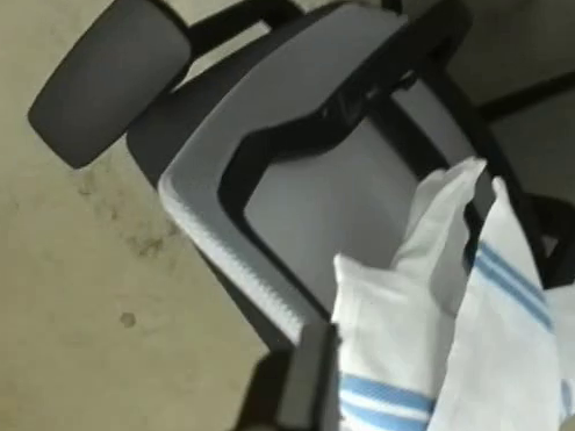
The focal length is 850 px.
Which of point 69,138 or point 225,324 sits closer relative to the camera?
point 69,138

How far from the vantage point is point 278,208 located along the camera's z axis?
0.555 metres

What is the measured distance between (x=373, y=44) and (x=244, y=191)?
41.6cm

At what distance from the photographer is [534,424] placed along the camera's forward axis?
0.474 metres

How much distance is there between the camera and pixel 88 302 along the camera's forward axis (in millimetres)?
1836

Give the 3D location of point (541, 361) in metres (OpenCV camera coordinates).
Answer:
(0.153, 0.088, 0.494)

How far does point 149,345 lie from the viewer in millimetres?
1824

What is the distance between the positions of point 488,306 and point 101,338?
1.483 metres

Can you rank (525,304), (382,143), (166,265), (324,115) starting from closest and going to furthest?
(525,304) < (324,115) < (382,143) < (166,265)

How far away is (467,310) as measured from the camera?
47.3 cm

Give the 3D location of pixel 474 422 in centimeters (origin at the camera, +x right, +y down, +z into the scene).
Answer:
(10.0, 11.1, 44.2)

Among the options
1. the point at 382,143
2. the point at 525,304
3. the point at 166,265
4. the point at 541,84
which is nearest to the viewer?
the point at 525,304

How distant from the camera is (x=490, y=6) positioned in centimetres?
130.3

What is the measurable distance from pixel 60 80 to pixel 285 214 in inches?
18.83

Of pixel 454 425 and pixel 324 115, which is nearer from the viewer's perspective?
pixel 454 425

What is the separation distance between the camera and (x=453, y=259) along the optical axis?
1.601ft

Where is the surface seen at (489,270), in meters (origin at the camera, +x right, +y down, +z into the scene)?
(0.122, 0.033, 0.502)

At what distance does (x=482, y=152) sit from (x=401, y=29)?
8.03 inches

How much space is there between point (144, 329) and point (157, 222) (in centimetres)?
25.5

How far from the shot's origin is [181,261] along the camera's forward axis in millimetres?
1711

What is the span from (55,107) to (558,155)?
2.574 feet

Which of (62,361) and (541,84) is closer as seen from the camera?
(541,84)

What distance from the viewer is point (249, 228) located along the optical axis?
45.6 centimetres
